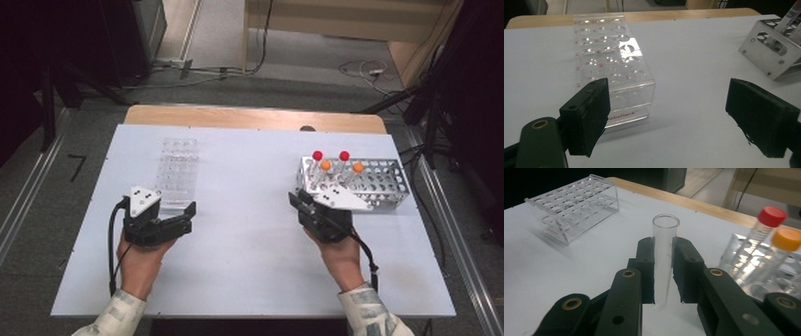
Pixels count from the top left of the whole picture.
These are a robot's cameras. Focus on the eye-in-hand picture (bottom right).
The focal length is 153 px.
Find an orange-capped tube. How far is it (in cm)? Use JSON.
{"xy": [783, 243], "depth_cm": 12.5}
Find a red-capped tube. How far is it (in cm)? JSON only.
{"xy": [766, 227], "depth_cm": 14.5}
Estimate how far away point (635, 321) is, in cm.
4.9
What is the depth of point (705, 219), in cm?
36.6
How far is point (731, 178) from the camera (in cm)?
248.1
